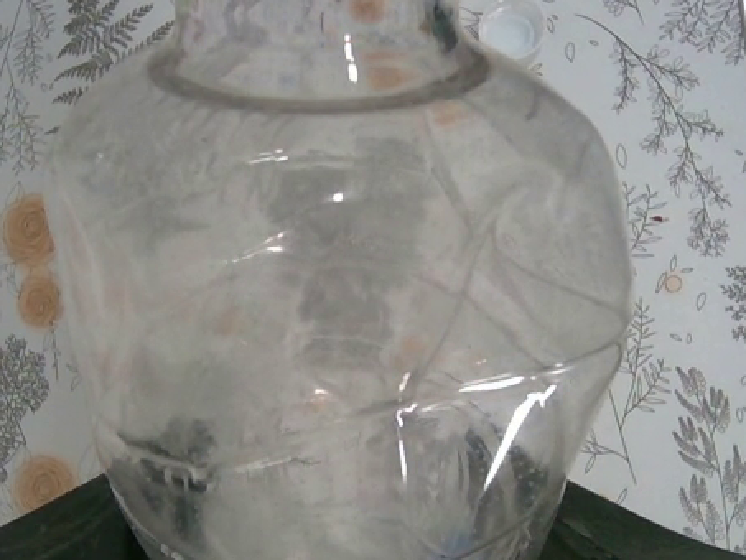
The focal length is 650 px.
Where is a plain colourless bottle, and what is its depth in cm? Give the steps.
Position in the image: (340, 336)
Edge pixels: (71, 352), (621, 352)
Size in pixels = 621 - 71 = 550 px
Real size ~ 28.3 cm
Distance from the camera = focal length * real size / size in pixels = 650 * 28.3 / 550 = 33.4 cm
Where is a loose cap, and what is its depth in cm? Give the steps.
Position in the image: (514, 27)
Edge pixels: (487, 13), (541, 41)
Size in pixels = sqrt((541 - 487)**2 + (41 - 13)**2) = 61 px
Real size ~ 2.9 cm
Distance from the camera = focal length * real size / size in pixels = 650 * 2.9 / 61 = 30.9 cm
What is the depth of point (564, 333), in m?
0.302
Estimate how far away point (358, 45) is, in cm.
32.3
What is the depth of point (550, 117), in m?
0.305
